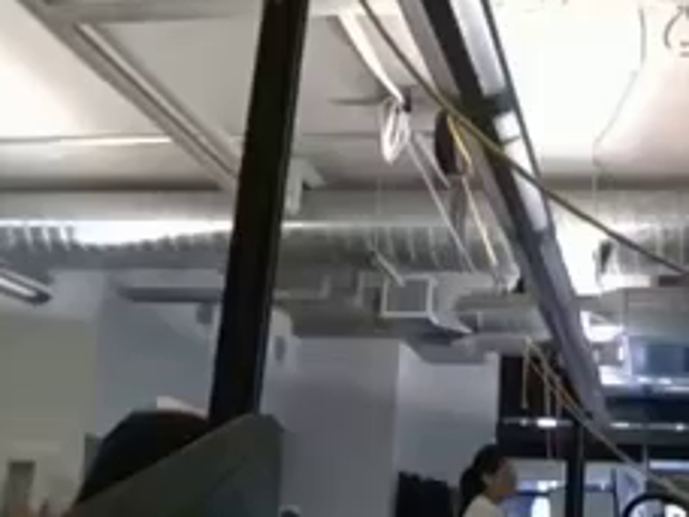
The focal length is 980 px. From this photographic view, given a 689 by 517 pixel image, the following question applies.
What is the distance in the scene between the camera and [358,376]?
477.2cm

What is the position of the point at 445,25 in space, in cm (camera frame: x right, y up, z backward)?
(21.2, 47.0, -198.4)

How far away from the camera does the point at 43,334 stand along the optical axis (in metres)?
4.77

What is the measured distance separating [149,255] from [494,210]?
1.44 metres

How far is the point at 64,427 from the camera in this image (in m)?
4.54

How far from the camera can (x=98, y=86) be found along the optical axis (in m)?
3.45

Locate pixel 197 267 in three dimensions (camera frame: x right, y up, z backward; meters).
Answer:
(-0.559, -0.039, -4.017)

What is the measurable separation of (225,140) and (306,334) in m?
1.49

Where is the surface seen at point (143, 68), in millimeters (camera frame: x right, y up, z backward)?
(-618, 602, -3247)

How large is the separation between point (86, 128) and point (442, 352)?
6.438 ft

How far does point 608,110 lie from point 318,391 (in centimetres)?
223.3

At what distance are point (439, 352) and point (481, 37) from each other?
2862 mm

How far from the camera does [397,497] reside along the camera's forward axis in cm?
437.2

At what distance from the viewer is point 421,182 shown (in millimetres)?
3842

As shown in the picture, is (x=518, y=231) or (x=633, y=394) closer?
(x=518, y=231)

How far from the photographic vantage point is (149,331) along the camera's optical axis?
4.89m

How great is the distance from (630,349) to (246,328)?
3877mm

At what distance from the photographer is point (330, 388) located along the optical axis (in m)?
4.77

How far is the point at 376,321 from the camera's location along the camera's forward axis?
462.0 centimetres
